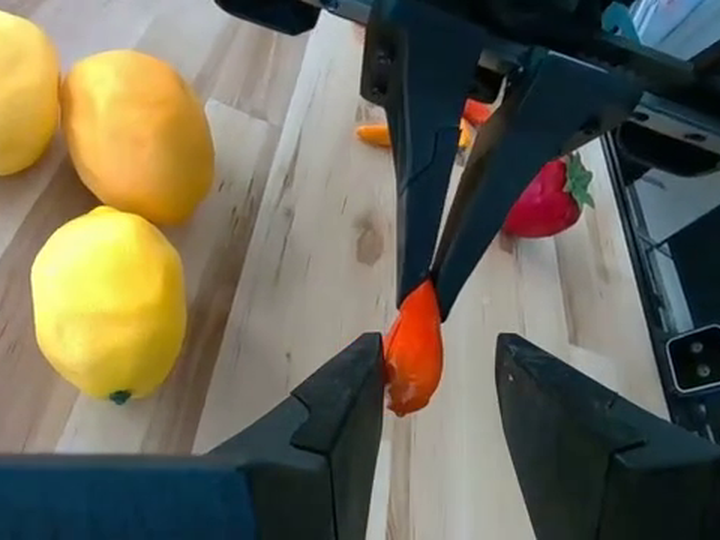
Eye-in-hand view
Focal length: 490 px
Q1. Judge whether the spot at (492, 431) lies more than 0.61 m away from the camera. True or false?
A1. false

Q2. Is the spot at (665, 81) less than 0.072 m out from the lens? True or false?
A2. false

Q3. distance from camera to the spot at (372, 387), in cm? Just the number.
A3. 8.6

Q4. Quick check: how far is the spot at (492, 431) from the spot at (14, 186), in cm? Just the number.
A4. 25.1

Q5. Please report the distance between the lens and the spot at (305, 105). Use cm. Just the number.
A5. 31.4

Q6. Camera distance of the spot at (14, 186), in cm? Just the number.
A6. 21.1

